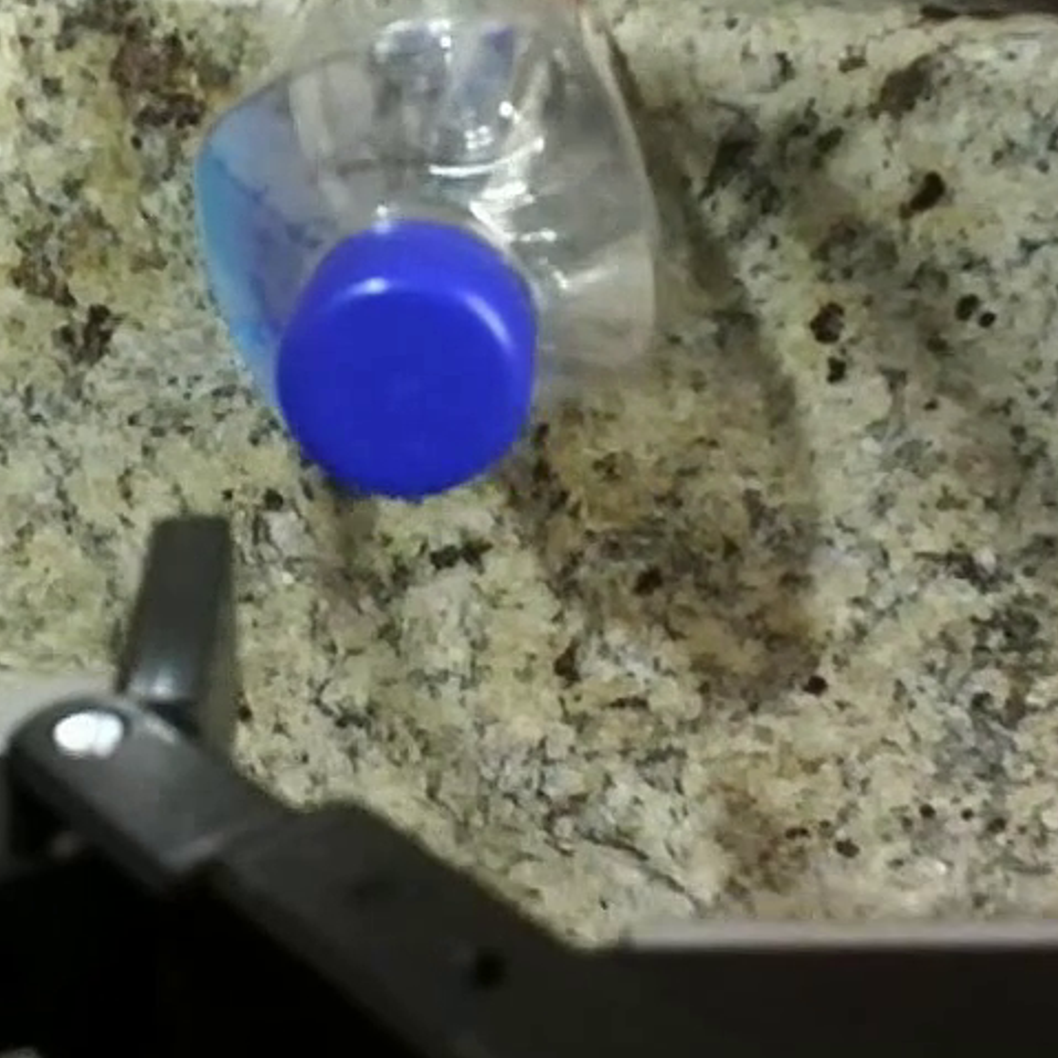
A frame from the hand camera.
Q1. How broad is the blue cap at pixel <405, 365>?
A) 3 cm
B) 5 cm
A1. A

